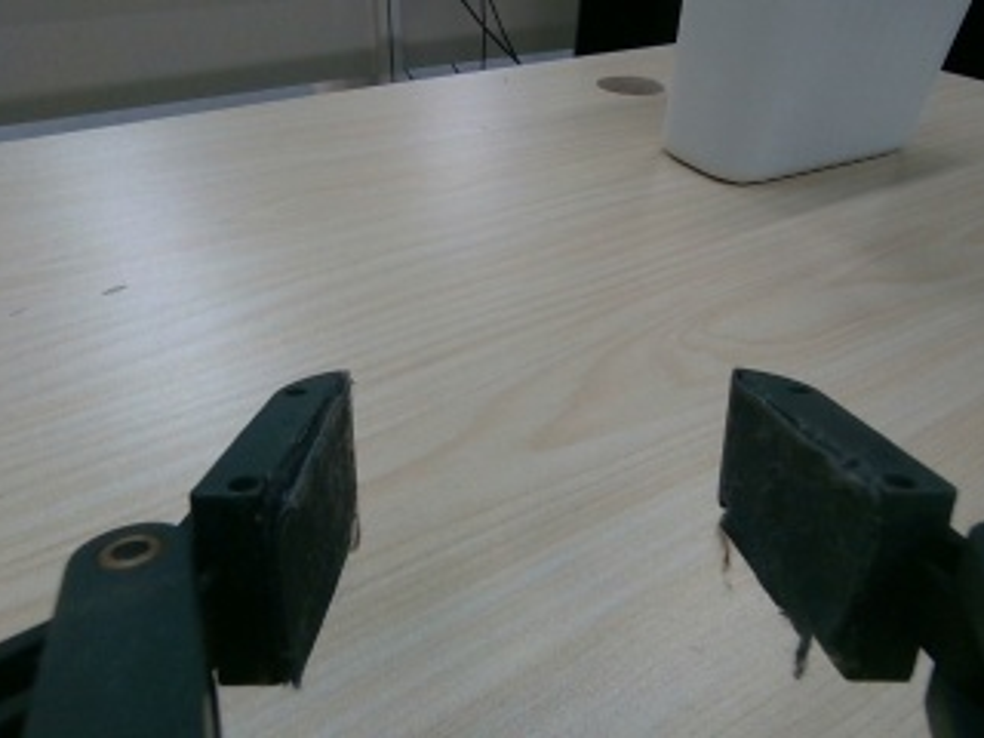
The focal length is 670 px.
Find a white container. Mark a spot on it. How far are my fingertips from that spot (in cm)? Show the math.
Where the fingertips would meet: pixel (549, 406), depth ≈ 11.2 cm
White container: pixel (804, 78), depth ≈ 30.9 cm
Forward = object depth - fingertip depth = 30.9 - 11.2 = 19.7 cm
Right of the fingertips ≈ 13.8 cm
Down from the fingertips ≈ -14.1 cm
Distance = sqrt(forward^2 + right^2 + down^2) = sqrt(19.7^2 + 13.8^2 + (-14.1)^2) = 27.9 cm
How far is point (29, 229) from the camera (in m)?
0.29
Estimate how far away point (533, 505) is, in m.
0.17
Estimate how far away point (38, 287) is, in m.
0.25
